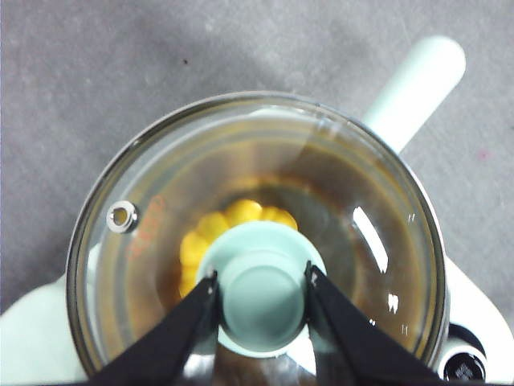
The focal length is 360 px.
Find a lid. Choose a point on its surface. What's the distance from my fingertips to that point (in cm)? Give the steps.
Where the fingertips would meet: pixel (265, 281), depth ≈ 12.3 cm
Lid: pixel (234, 160), depth ≈ 16.3 cm
Forward = object depth - fingertip depth = 16.3 - 12.3 = 4.0 cm
Right of the fingertips ≈ -1.4 cm
Down from the fingertips ≈ -4.4 cm
Total distance = √(forward² + right² + down²) = √(4.0² + (-1.4)² + (-4.4)²) = 6.1 cm
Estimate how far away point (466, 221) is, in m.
0.305
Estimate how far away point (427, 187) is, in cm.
30.9
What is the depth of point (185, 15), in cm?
32.9
